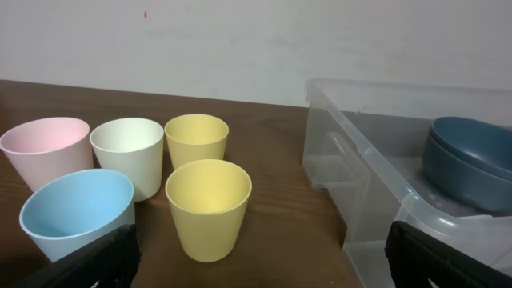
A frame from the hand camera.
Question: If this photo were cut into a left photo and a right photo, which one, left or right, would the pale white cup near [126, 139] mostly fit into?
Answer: left

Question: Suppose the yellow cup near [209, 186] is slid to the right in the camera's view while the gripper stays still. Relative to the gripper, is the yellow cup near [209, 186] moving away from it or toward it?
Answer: toward it

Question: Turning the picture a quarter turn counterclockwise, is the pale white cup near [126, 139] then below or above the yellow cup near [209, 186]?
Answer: below

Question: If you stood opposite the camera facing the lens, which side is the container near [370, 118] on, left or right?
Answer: left

